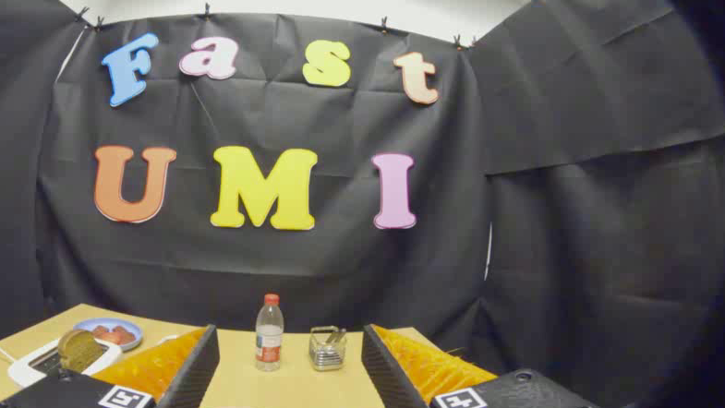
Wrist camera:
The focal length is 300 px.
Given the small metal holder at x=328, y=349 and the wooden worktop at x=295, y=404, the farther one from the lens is the small metal holder.
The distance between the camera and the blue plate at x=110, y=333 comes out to 49 cm.
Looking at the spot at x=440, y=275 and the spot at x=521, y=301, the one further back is the spot at x=440, y=275.
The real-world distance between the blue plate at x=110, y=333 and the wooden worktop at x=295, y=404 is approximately 52 cm.
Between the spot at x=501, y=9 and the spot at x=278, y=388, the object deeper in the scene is the spot at x=501, y=9.
